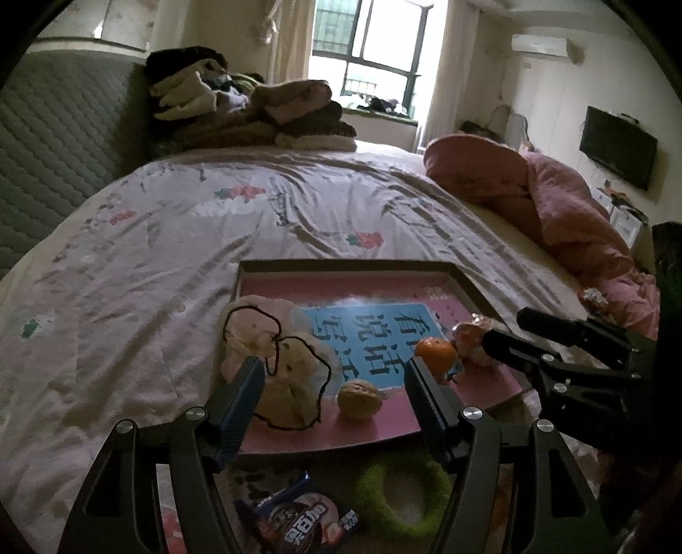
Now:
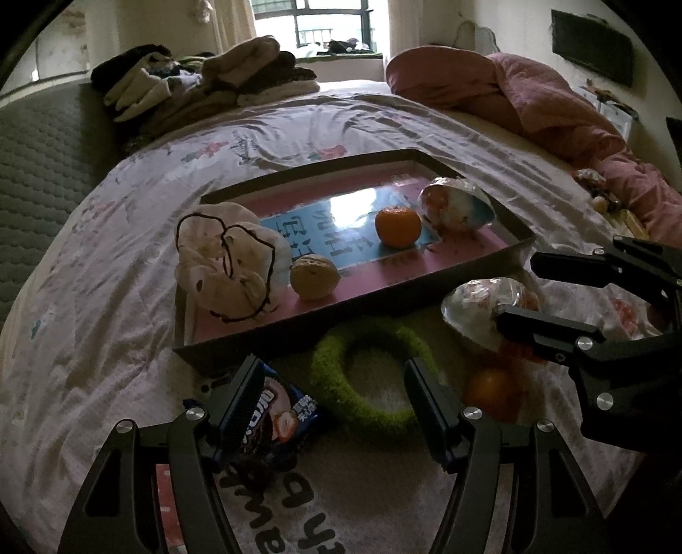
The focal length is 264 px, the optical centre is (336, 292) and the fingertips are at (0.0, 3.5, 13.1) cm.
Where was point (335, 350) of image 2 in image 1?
[380, 478]
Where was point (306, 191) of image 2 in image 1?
[345, 285]
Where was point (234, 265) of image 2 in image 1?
[280, 366]
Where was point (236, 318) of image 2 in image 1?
[282, 427]
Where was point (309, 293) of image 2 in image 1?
[351, 414]
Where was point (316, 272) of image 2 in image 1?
[365, 400]
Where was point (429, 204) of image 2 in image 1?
[463, 340]
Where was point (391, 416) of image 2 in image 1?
[418, 529]
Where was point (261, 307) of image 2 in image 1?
[311, 424]
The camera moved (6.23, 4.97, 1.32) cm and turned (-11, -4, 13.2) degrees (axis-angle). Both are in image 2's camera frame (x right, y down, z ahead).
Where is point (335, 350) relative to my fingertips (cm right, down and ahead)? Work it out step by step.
Same point in image 1: (380, 478)
Lens distortion: too large to triangulate
Depth by eye ≈ 14.0 cm
Right of the camera = (x − centre x) × depth / focal length = (335 − 336) × 14.0 / 264 = -0.1 cm
Down from the camera = (y − centre y) × depth / focal length = (350 − 292) × 14.0 / 264 = 3.1 cm
From the fingertips = (right, down, depth) − fingertips = (-0.1, 3.1, 14.0) − (0.0, 3.5, 13.1) = (-0.1, -0.4, 0.9) cm
Is that point where the fingertips would close? maybe
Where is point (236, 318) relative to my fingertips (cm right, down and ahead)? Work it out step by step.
Same point in image 1: (282, 427)
Lens distortion: large, but it mostly cancels out here
Without the rotation = (282, 427) rotated by (11, 4, -13.2) degrees = (328, 374)
Parallax in x = 328 − 236 = 92 px
Pixels from centre = 328 − 336 = -8 px
Depth = (focal length × move right − pixels from centre × move ahead) / parallax = (264 × 6.23 − (-8) × 1.32) / 92 = (1644.72 − (-10.56)) / 92 = 1655.28 / 92 = 18.0 cm
Right of the camera ≈ -7.2 cm
Down from the camera ≈ 1.9 cm
From the fingertips = (right, down, depth) − fingertips = (-7.2, 1.9, 18.0) − (0.0, 3.5, 13.1) = (-7.2, -1.6, 4.9) cm
Is that point where the fingertips would close? no
